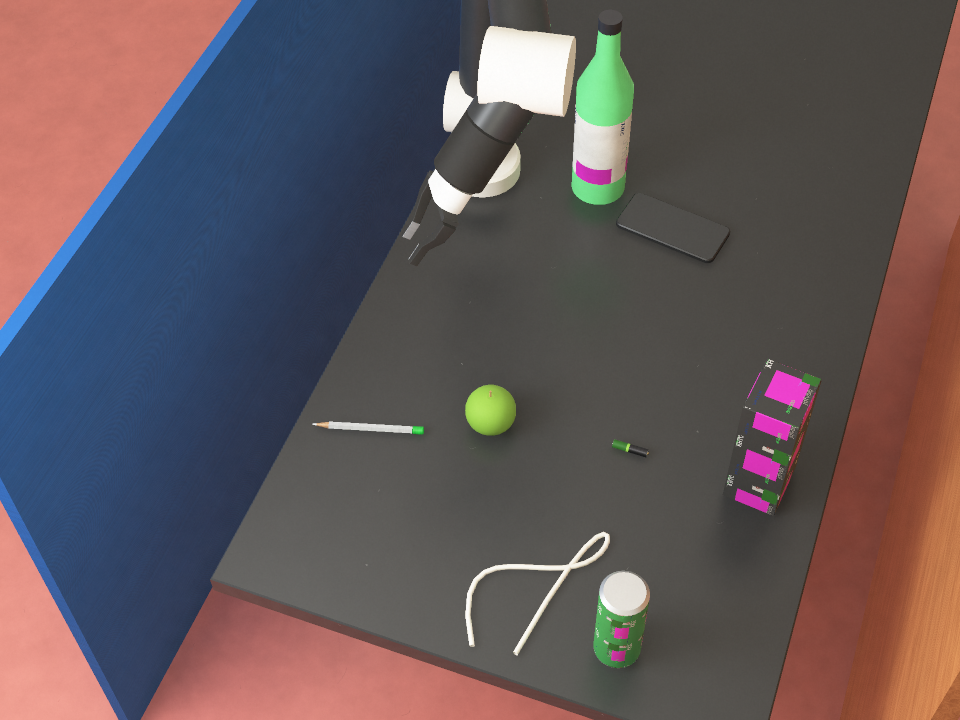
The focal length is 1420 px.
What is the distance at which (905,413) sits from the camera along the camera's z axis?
2539 millimetres

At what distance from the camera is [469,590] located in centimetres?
162.9

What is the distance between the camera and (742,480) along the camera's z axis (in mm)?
1666

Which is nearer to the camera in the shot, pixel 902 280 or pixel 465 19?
pixel 465 19

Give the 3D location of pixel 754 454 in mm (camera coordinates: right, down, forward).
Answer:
(313, 108, 1617)

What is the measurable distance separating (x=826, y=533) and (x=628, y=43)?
2.892 ft

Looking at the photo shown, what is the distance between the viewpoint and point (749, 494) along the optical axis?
168.0 cm

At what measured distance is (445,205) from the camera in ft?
5.046

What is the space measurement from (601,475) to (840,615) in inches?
30.31

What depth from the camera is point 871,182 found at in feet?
6.629

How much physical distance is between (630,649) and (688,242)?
0.638m

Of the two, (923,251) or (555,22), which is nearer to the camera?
(555,22)

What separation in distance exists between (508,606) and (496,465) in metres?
0.193

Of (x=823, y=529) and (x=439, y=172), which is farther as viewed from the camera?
(x=823, y=529)

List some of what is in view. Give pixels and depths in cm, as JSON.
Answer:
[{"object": "battery", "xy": [630, 448], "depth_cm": 174.0}, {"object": "bottle", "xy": [603, 118], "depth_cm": 187.1}]

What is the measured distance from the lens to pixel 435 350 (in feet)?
6.065

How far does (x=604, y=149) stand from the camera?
1.916 metres

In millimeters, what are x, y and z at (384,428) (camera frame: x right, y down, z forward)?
(-119, 85, 1764)
